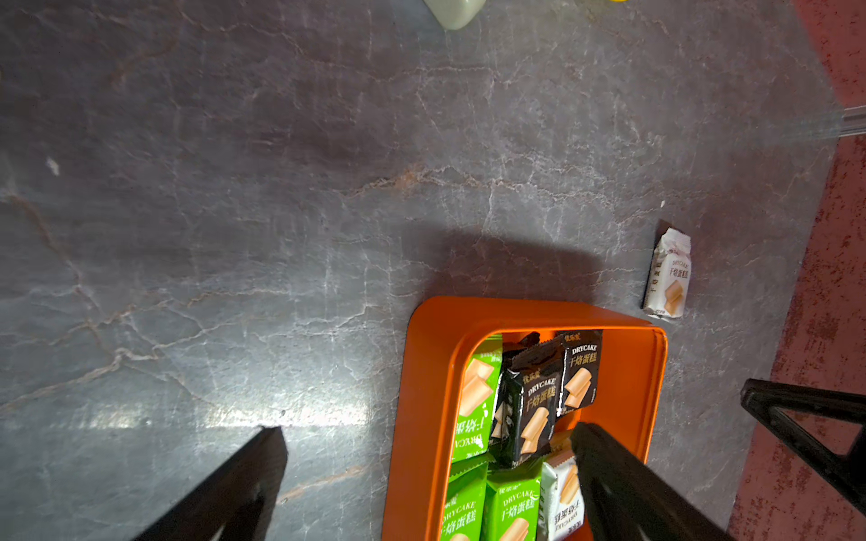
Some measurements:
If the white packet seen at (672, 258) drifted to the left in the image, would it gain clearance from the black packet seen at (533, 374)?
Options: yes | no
no
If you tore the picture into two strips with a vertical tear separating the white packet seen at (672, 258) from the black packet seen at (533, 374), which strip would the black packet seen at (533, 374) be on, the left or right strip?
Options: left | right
left
